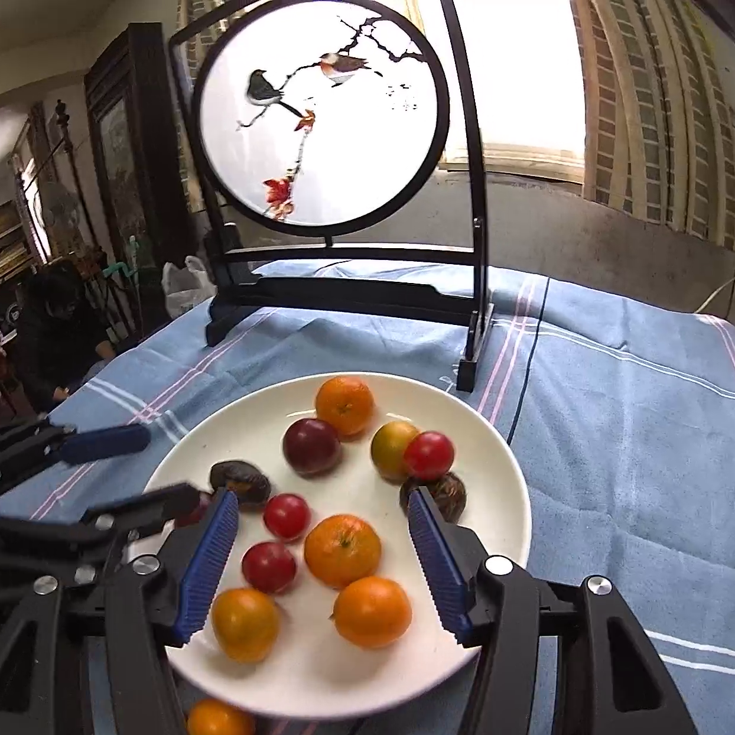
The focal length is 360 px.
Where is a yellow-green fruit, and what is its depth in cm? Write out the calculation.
Position in the image: (389, 444)
Edges: (383, 476), (400, 420)
Apparent span = √((400 - 383)² + (476 - 420)²) = 59 px
Actual span ≈ 3.9 cm
Depth = focal length × actual span / apparent span = 360 × 3.9 / 59 = 23.8 cm
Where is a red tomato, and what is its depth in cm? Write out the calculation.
Position in the image: (428, 457)
Edges: (416, 478), (442, 435)
Apparent span = √((442 - 416)² + (478 - 435)²) = 50 px
Actual span ≈ 3.0 cm
Depth = focal length × actual span / apparent span = 360 × 3.0 / 50 = 21.6 cm
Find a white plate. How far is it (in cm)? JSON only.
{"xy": [314, 676], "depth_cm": 14.9}
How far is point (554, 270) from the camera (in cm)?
81.0
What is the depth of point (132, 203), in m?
1.315
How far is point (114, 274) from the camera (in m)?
1.768
